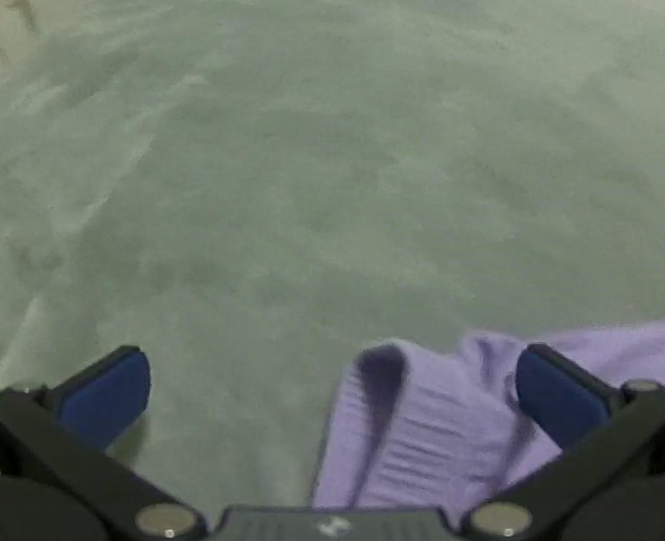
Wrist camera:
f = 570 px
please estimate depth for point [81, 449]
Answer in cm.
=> ~7.6 cm
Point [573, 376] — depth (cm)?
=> ~11.6 cm
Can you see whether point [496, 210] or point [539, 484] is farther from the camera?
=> point [496, 210]
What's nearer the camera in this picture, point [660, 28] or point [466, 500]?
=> point [466, 500]
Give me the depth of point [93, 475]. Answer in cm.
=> ~7.1 cm
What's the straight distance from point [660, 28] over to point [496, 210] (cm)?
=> ~31.9 cm
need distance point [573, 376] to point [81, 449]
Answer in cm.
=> ~9.9 cm
